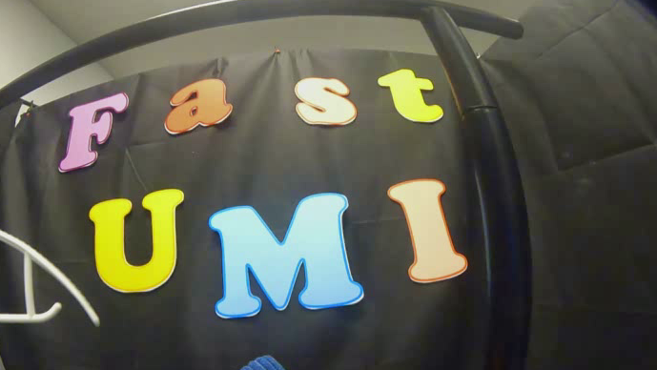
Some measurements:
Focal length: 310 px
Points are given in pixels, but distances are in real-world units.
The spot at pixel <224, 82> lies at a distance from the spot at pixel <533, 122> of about 1007 mm.
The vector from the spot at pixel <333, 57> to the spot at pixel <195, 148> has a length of 637 mm.
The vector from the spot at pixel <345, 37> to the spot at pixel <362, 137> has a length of 1748 mm.
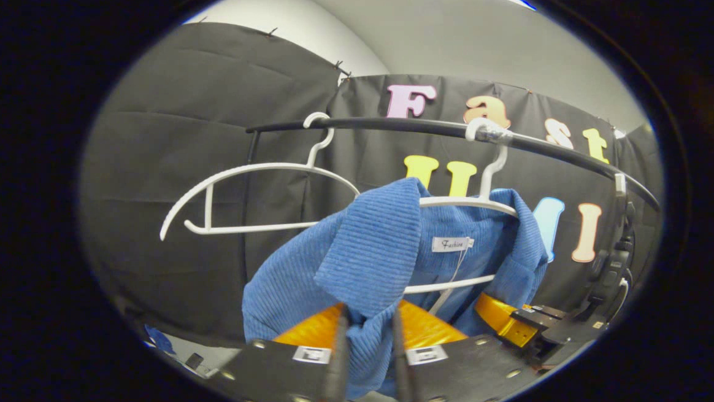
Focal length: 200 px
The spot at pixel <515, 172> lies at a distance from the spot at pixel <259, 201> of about 1213 mm.
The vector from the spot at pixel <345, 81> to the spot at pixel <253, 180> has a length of 966 mm.
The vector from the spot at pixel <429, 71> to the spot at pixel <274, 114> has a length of 2773 mm.
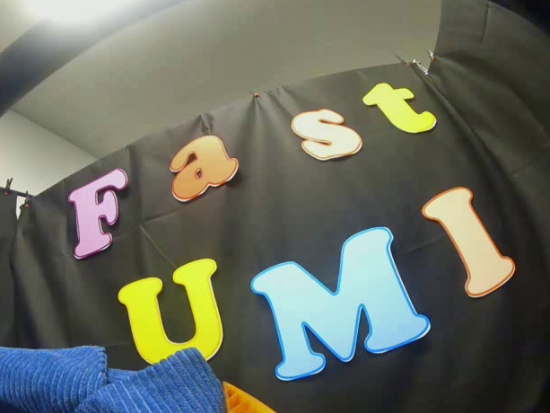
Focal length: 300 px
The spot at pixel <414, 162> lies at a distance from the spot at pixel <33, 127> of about 2707 mm.
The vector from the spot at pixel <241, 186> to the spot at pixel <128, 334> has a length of 631 mm.
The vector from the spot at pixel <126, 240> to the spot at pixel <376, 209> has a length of 796 mm.
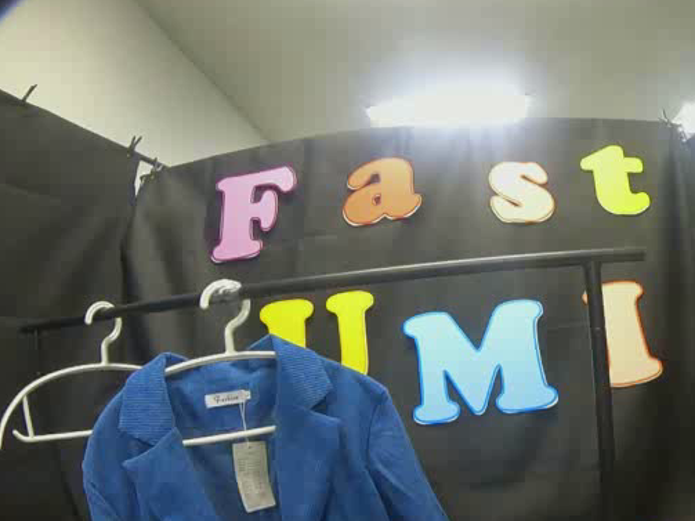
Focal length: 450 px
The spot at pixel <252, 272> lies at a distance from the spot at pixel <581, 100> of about 3096 mm.
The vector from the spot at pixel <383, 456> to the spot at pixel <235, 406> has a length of 200 mm.
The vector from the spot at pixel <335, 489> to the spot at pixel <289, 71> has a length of 3160 mm.
